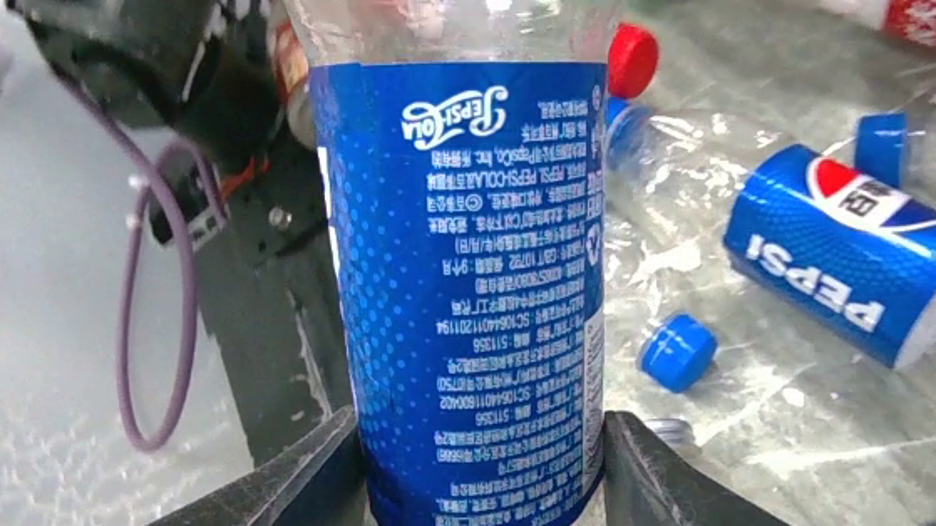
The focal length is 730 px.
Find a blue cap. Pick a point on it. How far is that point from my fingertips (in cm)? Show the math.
Where the fingertips would meet: at (490, 426), depth ≈ 14.9 cm
Blue cap: at (680, 347), depth ≈ 29.1 cm
Ahead = object depth − fingertip depth = 29.1 − 14.9 = 14.2 cm
Right of the fingertips ≈ 7.0 cm
Down from the fingertips ≈ -1.4 cm
Distance = √(ahead² + right² + down²) = √(14.2² + 7.0² + (-1.4)²) = 15.9 cm
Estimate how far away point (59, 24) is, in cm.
33.0
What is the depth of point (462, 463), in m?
0.112
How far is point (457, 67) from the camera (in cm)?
9.4
